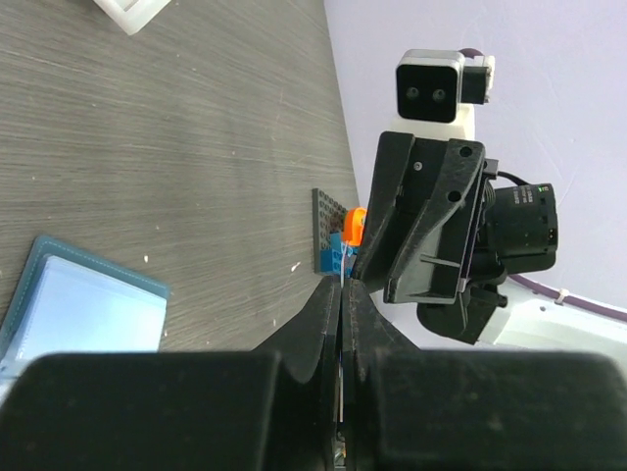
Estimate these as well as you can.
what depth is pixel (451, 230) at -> 252 millimeters
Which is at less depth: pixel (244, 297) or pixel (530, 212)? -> pixel (530, 212)
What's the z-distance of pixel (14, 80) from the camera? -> 279 millimeters
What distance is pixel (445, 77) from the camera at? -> 264 millimeters
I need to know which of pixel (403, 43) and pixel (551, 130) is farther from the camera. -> pixel (403, 43)
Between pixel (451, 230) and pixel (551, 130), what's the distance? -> 563 millimeters
